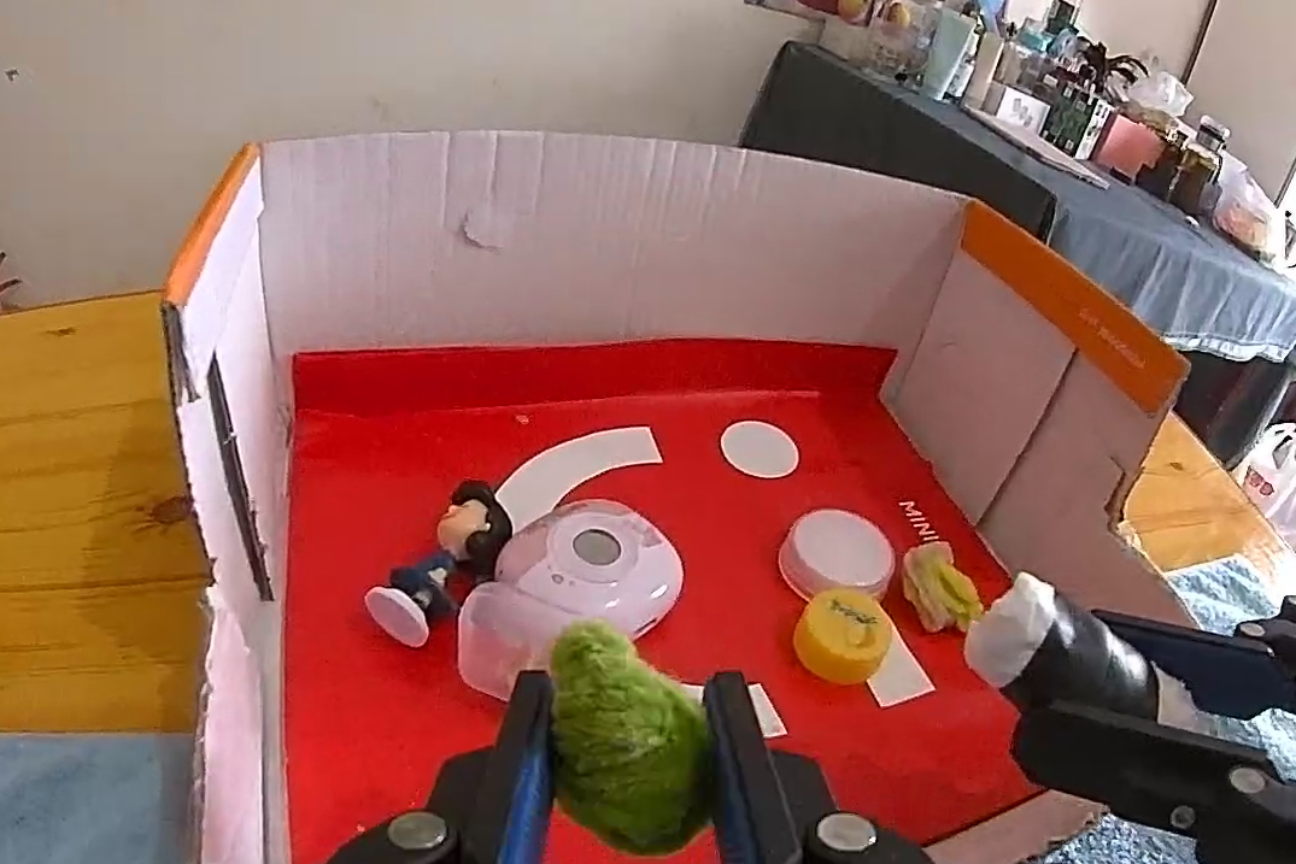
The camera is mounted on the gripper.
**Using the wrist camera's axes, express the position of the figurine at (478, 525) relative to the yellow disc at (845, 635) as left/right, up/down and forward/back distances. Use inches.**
left by 4.3 in, then up by 1.3 in, then back by 0.1 in

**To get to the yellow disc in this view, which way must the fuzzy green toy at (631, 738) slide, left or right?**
right

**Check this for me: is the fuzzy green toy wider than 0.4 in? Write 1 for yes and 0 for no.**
1

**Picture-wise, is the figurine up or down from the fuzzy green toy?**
up

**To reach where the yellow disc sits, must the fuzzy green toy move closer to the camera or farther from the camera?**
farther

